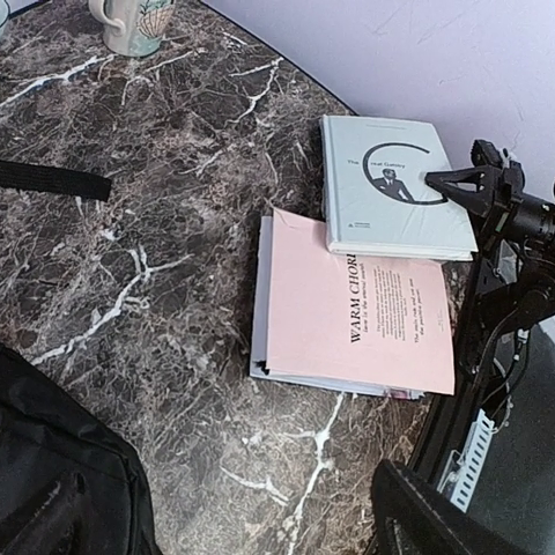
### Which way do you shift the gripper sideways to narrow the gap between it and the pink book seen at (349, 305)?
Right

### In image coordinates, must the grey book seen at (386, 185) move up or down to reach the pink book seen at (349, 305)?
Down

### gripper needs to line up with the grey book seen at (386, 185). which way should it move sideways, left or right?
Right

